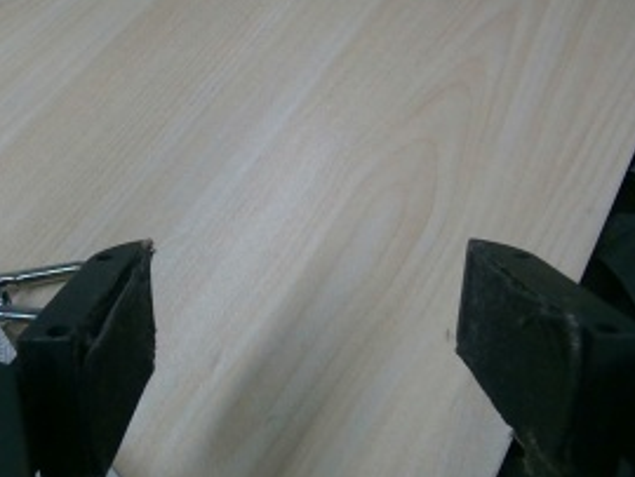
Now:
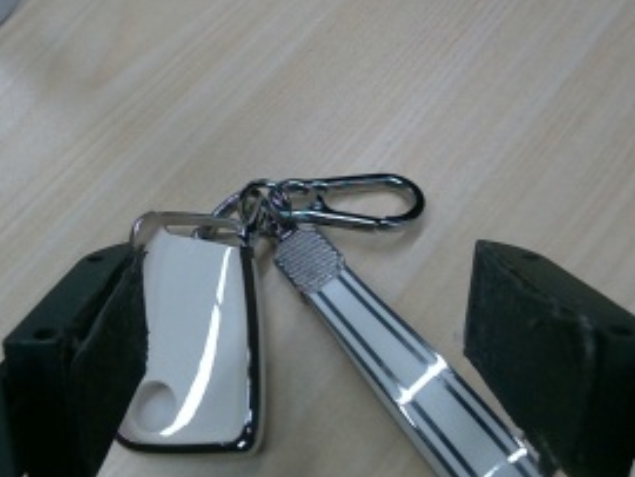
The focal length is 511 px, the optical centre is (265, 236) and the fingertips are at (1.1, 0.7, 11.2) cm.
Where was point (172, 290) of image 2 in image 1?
out of view
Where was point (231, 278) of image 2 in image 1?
out of view
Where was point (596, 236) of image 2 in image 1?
[271, 308]
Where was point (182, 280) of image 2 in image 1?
out of view
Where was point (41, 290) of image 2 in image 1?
out of view
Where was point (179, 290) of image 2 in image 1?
out of view
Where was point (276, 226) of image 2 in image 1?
out of view
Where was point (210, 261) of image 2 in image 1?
out of view
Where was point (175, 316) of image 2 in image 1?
out of view
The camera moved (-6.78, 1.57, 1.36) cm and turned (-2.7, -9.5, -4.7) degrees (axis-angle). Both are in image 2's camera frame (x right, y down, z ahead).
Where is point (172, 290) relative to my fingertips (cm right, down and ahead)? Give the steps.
In image 1: out of view, so can't triangulate
Depth ≈ 14.1 cm
Right of the camera = (x − centre x) × depth ÷ focal length = (172 − 265) × 14.1 ÷ 511 = -2.6 cm
Down from the camera = (y − centre y) × depth ÷ focal length = (290 − 236) × 14.1 ÷ 511 = 1.5 cm
Offset = (right, down, depth) − fingertips = (-2.6, 1.5, 14.1) − (1.1, 0.7, 11.2) = (-3.7, 0.8, 2.9) cm
Between the fingers? no
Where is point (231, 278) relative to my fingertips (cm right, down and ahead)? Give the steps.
In image 1: out of view, so can't triangulate
Depth ≈ 13.9 cm
Right of the camera = (x − centre x) × depth ÷ focal length = (231 − 265) × 13.9 ÷ 511 = -0.9 cm
Down from the camera = (y − centre y) × depth ÷ focal length = (278 − 236) × 13.9 ÷ 511 = 1.1 cm
Offset = (right, down, depth) − fingertips = (-0.9, 1.1, 13.9) − (1.1, 0.7, 11.2) = (-2.0, 0.4, 2.7) cm
Between the fingers? no
